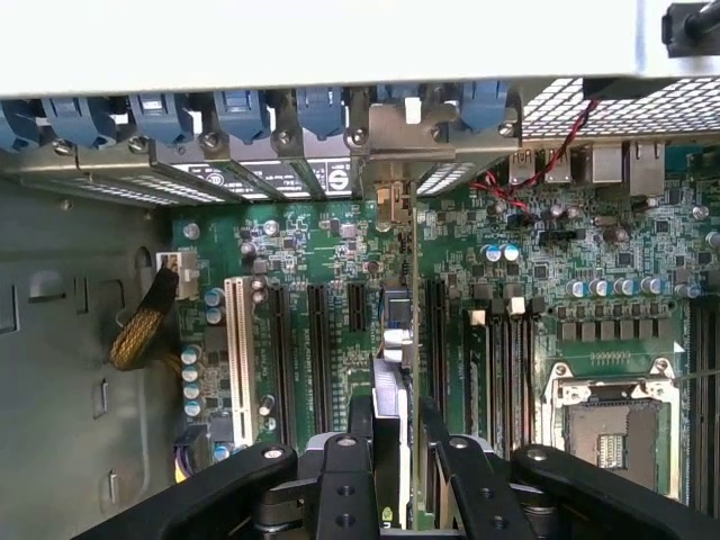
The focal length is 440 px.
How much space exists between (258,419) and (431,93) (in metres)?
0.187

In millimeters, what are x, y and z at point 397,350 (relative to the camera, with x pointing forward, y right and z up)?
(148, 13, -25)

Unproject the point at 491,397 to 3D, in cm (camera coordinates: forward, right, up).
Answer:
(23.6, 7.0, -6.5)

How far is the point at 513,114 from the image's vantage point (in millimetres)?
121

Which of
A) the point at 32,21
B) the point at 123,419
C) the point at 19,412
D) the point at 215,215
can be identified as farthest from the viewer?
the point at 215,215

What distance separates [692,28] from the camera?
0.081m

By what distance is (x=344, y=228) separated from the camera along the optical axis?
229 mm

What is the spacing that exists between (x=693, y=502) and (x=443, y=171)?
0.788 ft

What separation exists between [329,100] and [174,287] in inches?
4.55

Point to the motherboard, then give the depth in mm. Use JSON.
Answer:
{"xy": [540, 282], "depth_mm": 234}

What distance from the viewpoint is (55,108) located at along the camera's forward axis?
105 mm

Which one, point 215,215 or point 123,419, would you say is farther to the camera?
point 215,215

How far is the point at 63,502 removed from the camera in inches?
5.94

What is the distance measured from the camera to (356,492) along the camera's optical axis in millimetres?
84

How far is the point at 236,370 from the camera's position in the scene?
223 millimetres

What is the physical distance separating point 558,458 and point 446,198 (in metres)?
0.155

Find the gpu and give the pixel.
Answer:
(390, 339)

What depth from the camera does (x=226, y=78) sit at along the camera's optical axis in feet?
0.260

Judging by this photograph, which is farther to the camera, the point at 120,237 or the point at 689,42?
the point at 120,237
